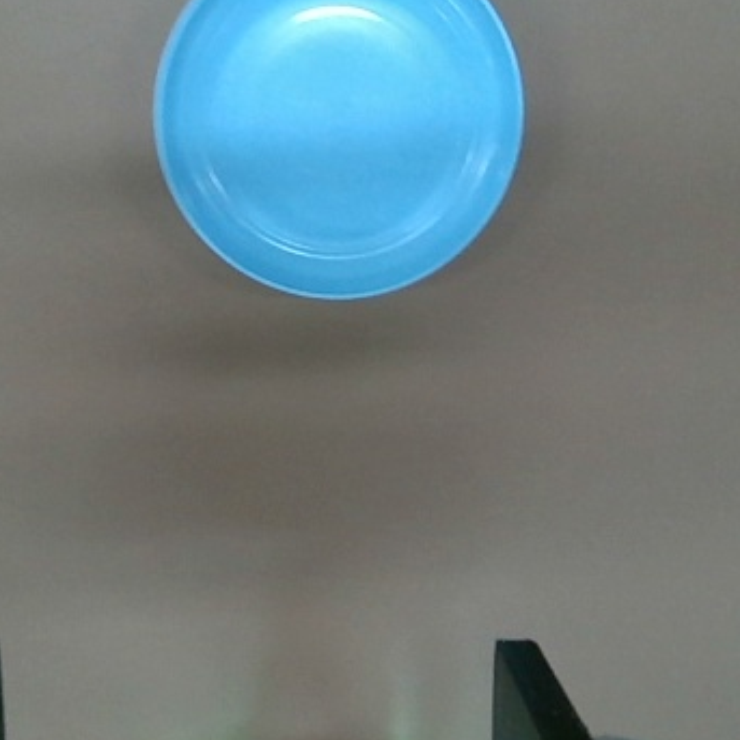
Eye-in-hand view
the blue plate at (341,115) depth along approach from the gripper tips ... 31.6 cm
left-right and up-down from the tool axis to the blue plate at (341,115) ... 3.2 cm to the right, then 16.1 cm up
